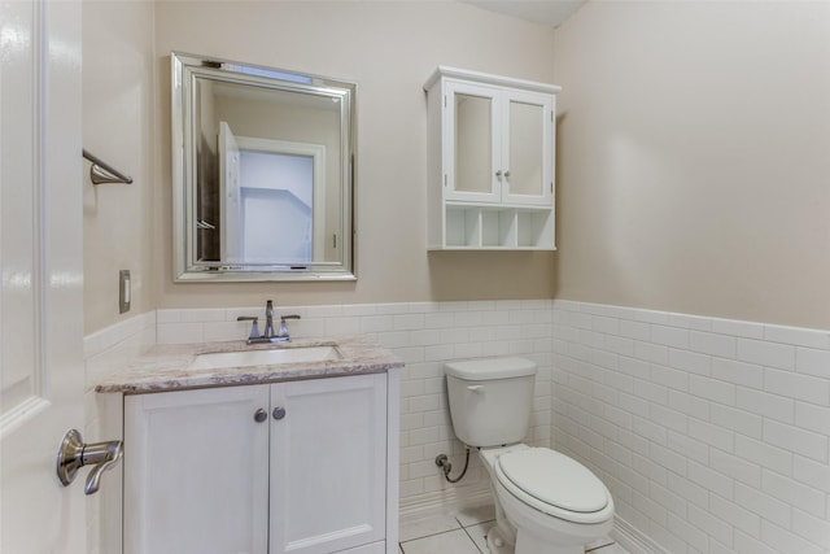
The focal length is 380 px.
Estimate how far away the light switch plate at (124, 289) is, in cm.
119.5
